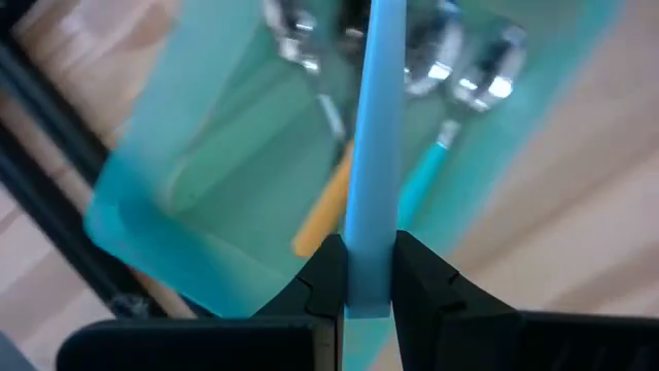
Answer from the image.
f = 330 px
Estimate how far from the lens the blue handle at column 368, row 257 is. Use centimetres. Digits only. 9.2
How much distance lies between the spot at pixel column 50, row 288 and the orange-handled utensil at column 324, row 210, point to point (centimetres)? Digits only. 24.6
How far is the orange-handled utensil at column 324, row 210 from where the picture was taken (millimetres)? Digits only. 233
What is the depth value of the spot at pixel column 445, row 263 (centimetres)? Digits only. 8.0
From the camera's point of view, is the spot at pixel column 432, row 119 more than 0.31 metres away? nope
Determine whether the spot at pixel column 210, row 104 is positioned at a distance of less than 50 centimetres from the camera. yep
